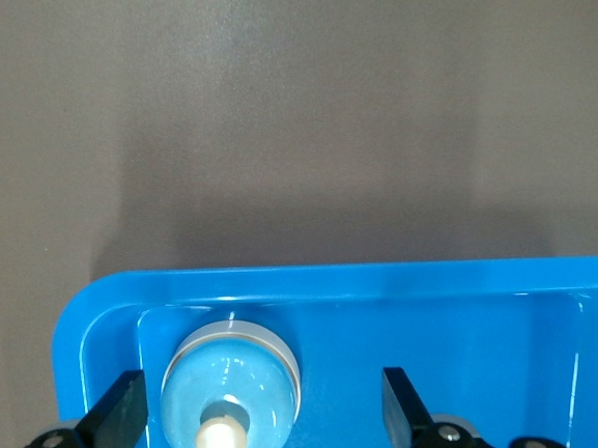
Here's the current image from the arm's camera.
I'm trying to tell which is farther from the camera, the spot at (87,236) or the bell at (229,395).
The spot at (87,236).

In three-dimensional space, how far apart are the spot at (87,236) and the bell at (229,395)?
About 95 millimeters.

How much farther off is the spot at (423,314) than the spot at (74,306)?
About 42 millimeters.

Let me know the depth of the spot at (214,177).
About 178 millimeters.

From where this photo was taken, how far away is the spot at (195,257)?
About 183 millimeters.

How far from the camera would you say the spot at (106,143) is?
About 173 millimeters.

